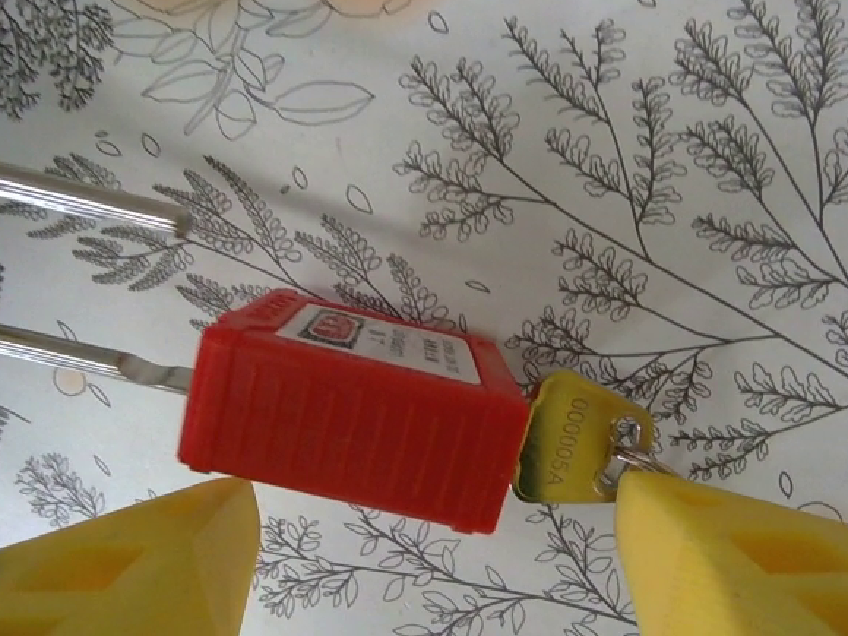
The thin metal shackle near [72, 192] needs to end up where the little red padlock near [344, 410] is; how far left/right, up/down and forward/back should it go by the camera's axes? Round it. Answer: Right: 6 cm; down: 4 cm; back: 4 cm
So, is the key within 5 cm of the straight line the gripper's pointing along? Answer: Yes
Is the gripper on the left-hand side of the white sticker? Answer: No
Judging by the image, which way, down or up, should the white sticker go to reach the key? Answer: Down
